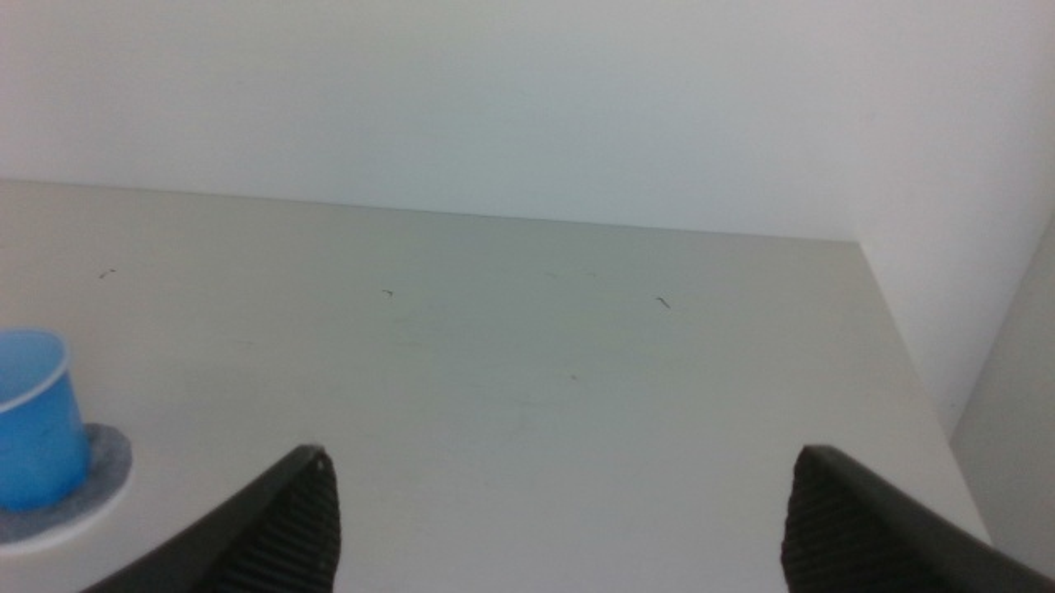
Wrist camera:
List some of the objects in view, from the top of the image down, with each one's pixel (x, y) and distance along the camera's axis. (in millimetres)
- gray round coaster: [111, 452], 425 mm
- blue plastic cup: [45, 453], 379 mm

